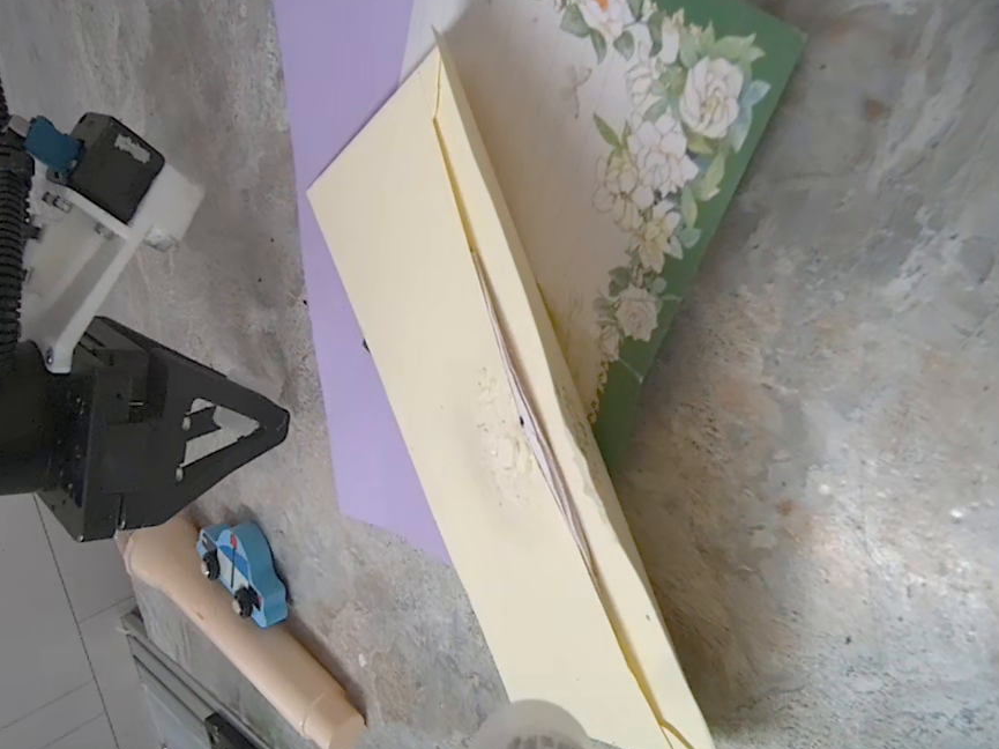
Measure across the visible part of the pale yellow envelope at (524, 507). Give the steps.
Physical size ≈ 21.8 cm
Edges: (374, 117), (617, 745)
Size in pixels = √((617 - 374)² + (745 - 117)²) = 673 px
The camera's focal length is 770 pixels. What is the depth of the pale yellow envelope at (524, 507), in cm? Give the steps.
Distance = focal length · physical size / size in pixels = 770 · 21.8 / 673 = 24.9 cm
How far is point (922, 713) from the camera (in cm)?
19.3
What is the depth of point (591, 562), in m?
0.249
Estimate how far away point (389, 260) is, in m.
0.281
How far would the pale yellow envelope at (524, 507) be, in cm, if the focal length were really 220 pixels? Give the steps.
Distance = focal length · physical size / size in pixels = 220 · 21.8 / 673 = 7.1 cm
